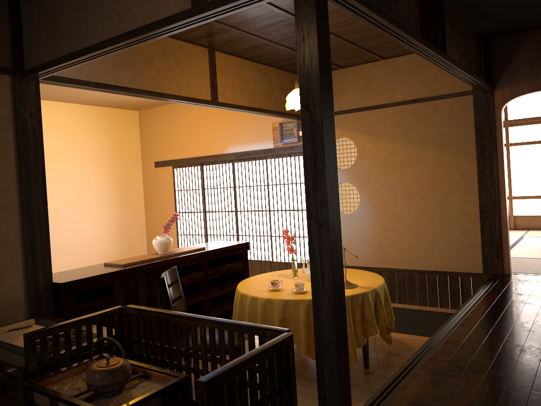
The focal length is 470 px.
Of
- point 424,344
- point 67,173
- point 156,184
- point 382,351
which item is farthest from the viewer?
point 156,184

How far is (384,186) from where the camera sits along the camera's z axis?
5876 millimetres

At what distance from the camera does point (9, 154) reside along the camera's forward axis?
126 inches

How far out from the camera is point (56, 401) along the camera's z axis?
204 cm

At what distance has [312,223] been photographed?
1993 mm

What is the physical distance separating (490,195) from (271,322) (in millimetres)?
3008

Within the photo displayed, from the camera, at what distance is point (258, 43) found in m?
4.83

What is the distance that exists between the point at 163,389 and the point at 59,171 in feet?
19.8

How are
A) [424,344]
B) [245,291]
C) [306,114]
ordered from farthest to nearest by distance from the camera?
[245,291]
[424,344]
[306,114]

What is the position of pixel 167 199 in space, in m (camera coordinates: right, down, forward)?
(-1.81, 0.18, 8.18)

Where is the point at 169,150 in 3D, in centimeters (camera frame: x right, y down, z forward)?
(-175, -67, 810)

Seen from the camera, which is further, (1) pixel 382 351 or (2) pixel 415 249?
(2) pixel 415 249

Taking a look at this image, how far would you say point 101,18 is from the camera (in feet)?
9.11

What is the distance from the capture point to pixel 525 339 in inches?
124

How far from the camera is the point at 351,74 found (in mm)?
6064

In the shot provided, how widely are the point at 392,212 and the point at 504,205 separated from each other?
1.27 metres

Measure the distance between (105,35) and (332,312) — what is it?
6.70 ft

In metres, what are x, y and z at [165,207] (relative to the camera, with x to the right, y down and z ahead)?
(-1.85, 0.32, 8.23)

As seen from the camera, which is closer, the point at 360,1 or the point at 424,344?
the point at 360,1

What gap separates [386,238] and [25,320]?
4198 mm

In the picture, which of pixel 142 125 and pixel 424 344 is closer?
pixel 424 344

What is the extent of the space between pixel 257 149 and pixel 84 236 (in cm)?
315

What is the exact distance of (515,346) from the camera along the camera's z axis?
9.93ft
